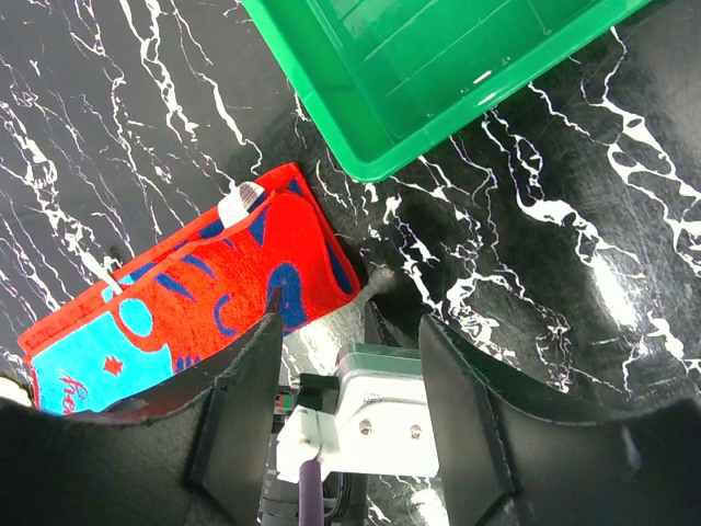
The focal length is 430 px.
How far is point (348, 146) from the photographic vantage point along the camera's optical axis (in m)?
0.239

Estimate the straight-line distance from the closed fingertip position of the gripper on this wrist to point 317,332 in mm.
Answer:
225

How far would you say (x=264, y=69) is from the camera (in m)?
0.311

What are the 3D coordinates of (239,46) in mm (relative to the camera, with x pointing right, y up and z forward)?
(-85, 163, 314)

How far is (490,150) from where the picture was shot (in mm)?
270

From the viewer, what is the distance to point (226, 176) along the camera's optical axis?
1.164ft

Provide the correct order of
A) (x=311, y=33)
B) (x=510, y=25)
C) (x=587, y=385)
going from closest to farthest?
(x=510, y=25) → (x=311, y=33) → (x=587, y=385)

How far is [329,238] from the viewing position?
33.1 centimetres

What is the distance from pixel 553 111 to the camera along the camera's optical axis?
25.0cm

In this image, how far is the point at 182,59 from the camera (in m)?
0.336

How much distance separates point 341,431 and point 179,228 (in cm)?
29.9

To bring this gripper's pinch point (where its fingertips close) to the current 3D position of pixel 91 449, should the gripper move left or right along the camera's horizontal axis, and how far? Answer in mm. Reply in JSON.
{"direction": "left", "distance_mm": 27}

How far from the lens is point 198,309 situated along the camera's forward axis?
404 millimetres

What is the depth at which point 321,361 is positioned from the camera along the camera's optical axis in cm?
37.7

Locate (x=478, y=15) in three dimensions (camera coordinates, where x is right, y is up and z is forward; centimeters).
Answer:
(7.1, 14.6, 24.6)

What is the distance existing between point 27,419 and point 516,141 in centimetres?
27.4

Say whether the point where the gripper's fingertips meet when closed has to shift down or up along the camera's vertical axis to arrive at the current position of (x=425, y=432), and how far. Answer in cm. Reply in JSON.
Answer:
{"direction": "down", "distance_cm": 4.2}

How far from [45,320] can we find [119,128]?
0.967ft

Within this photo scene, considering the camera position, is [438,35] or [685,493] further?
[438,35]

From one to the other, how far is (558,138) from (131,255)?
1.292 feet

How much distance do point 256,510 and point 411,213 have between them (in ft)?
0.745

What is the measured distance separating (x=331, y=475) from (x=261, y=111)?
0.835 feet

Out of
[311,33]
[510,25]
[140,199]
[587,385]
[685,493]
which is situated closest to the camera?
[685,493]

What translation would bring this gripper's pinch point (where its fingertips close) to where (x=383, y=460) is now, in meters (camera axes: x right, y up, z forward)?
(0.013, -0.054, 0.013)

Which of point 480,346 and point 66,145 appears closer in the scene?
point 480,346

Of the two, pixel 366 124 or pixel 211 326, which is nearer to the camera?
pixel 366 124

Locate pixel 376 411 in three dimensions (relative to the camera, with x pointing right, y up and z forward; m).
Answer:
(0.008, -0.052, 0.156)
